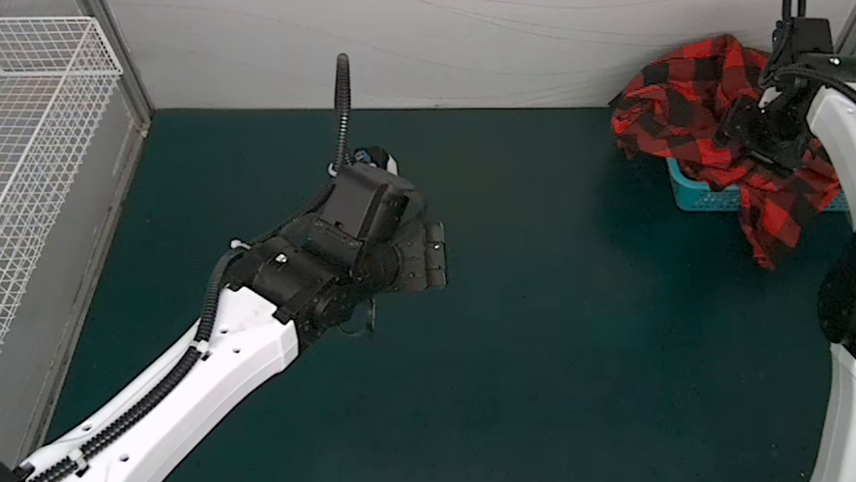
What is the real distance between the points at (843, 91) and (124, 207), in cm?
102.6
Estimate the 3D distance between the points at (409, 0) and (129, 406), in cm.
78.0
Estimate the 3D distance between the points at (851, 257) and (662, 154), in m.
0.432
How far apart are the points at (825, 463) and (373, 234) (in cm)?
47.1
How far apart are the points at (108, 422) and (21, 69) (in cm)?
55.1
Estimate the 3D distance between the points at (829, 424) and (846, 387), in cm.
5.3
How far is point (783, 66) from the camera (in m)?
0.760
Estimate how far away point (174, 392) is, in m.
0.463
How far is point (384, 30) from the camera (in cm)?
115.7
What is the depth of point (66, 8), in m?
1.073
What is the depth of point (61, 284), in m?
1.057
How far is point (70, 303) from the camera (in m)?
1.046
